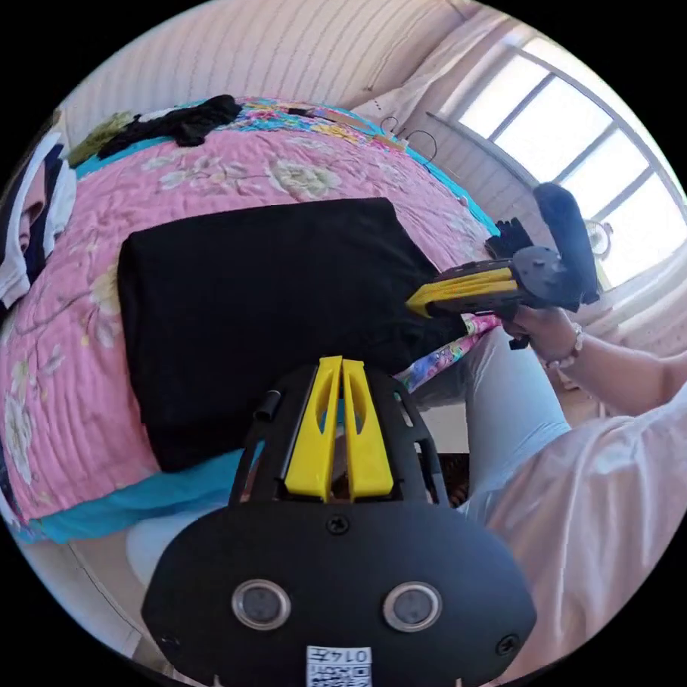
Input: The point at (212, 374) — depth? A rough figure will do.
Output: about 18 cm
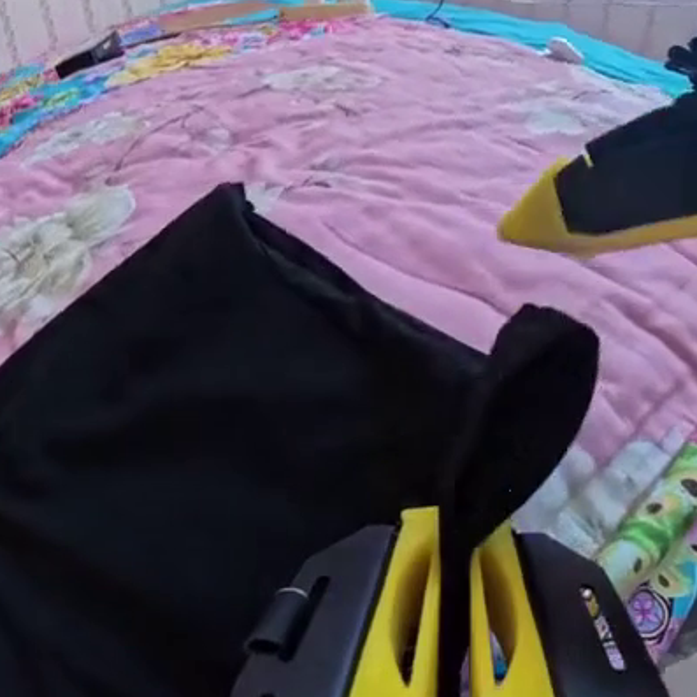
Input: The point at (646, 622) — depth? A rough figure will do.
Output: about 18 cm
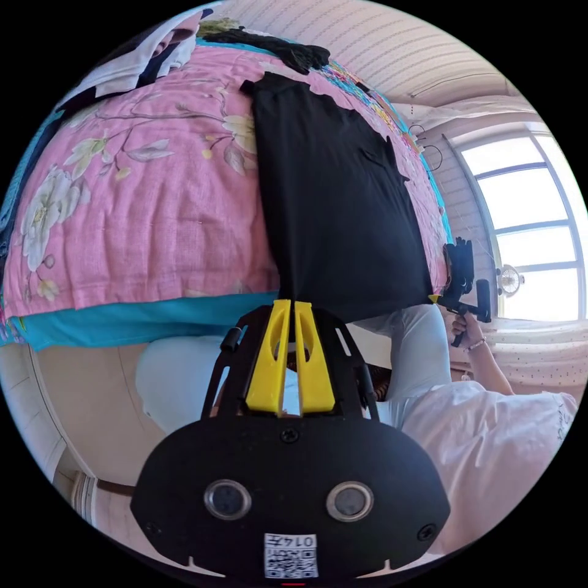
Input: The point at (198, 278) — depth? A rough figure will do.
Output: about 15 cm
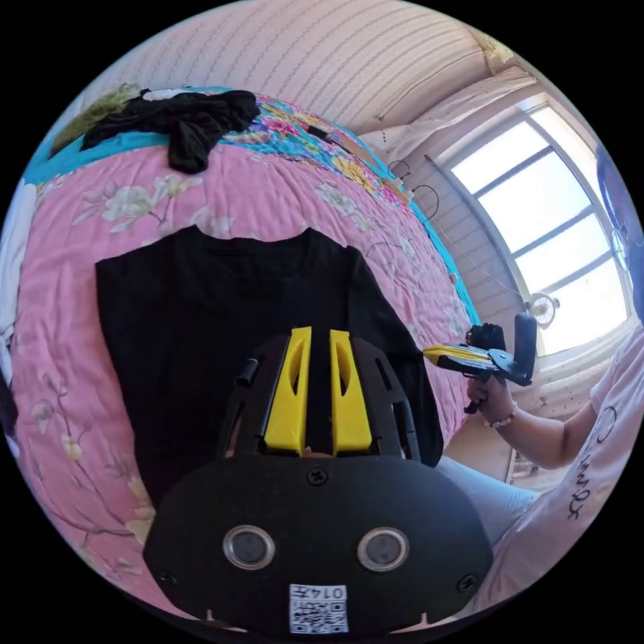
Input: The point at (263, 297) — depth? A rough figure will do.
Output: about 22 cm
